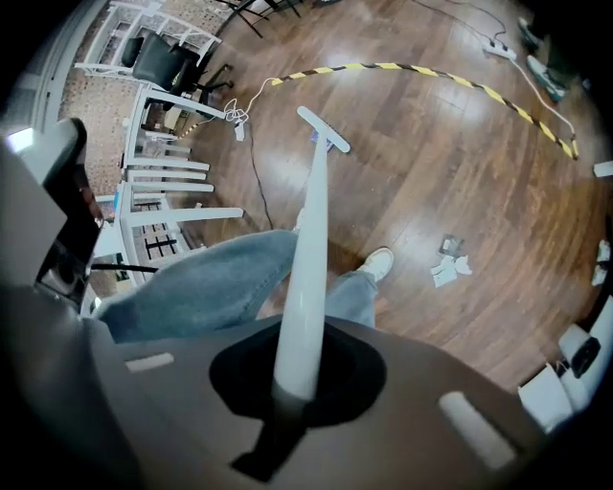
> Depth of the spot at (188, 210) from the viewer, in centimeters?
68.2 cm from the camera.
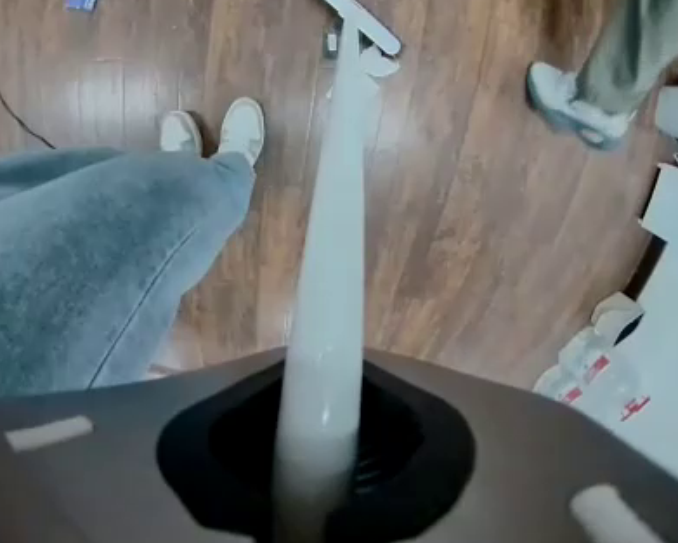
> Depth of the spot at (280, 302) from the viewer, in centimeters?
85.0 cm from the camera.
